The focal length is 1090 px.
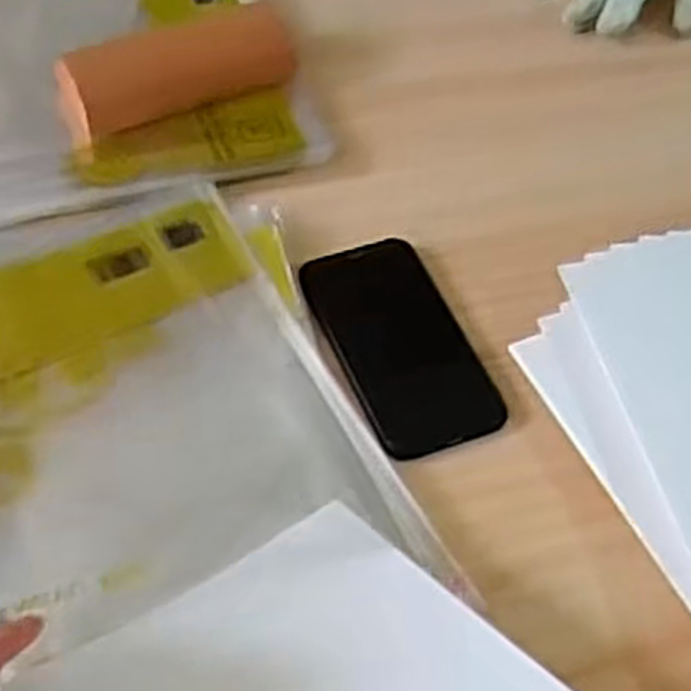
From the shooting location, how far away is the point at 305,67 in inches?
30.02

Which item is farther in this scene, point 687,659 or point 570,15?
point 570,15

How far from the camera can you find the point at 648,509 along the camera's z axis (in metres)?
0.576

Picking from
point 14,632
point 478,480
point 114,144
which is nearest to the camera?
point 14,632

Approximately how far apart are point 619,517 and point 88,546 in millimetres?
279

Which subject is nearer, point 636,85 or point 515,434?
point 515,434

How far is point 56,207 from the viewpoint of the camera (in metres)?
0.682

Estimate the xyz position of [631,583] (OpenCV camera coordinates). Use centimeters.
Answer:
(14.9, 12.4, 56.4)

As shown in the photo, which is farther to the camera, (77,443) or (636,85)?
(636,85)

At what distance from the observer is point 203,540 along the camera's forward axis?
54.6 cm

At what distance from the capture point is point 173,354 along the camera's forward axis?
625 mm

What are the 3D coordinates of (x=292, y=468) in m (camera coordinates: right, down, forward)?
(-0.028, 0.066, 0.576)

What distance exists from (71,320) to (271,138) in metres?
0.188

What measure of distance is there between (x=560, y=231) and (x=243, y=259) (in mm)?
199

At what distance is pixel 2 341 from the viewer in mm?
620

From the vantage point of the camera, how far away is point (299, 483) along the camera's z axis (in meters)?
0.570

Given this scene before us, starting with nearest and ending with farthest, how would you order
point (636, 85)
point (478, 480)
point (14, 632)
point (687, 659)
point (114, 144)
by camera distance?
point (14, 632)
point (687, 659)
point (478, 480)
point (114, 144)
point (636, 85)

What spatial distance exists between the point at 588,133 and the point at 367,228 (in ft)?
0.587

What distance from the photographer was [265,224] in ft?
2.225

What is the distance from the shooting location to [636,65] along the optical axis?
79.8 centimetres

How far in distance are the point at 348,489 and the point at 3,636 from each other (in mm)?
216

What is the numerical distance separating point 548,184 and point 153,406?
29.6 centimetres

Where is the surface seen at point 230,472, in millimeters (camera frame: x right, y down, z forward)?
(-62, 68, 576)
